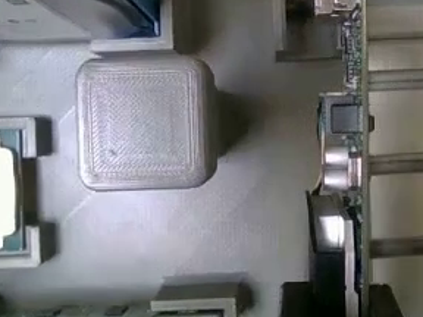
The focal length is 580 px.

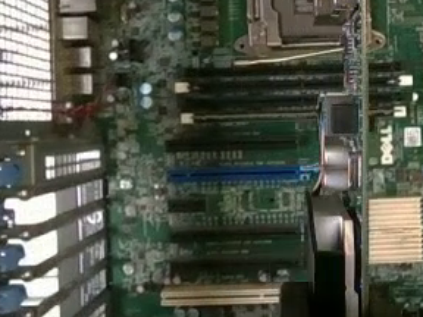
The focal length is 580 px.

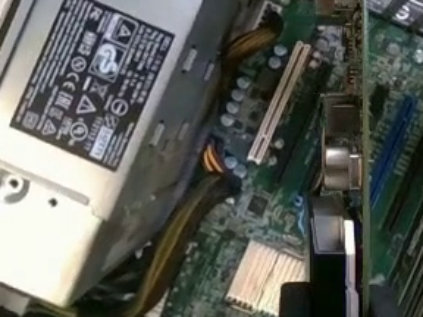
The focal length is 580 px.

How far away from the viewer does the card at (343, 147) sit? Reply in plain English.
163 millimetres or so.
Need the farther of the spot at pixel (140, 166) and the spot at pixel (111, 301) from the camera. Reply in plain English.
The more distant is the spot at pixel (111, 301).
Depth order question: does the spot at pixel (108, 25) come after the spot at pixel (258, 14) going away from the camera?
no
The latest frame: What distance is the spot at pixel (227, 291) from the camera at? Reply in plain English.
The camera is 403 millimetres from the spot at pixel (227, 291).
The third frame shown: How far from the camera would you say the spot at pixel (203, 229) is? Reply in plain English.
Looks like 403 millimetres.
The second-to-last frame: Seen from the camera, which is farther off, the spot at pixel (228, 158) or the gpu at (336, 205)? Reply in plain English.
My answer is the spot at pixel (228, 158).
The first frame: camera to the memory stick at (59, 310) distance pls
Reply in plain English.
Somewhere near 276 millimetres.
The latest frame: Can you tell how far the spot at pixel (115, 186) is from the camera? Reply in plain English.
Maybe 260 millimetres.
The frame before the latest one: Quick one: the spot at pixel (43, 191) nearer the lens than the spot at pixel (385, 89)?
yes
